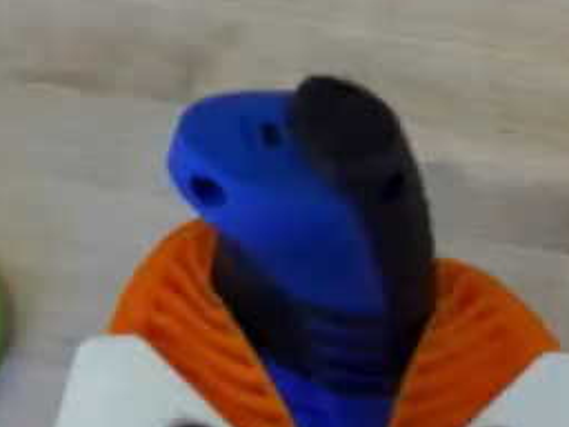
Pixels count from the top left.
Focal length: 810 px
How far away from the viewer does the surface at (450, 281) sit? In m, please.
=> The camera is 0.172 m from the surface at (450, 281).
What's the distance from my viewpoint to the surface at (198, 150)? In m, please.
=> That's 0.168 m.
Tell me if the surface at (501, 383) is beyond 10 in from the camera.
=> no
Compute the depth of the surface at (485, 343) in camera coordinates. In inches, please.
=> The depth is 6.2 in.
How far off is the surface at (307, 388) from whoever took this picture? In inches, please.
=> The camera is 6.9 in from the surface at (307, 388).
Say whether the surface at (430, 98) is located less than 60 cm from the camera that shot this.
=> yes
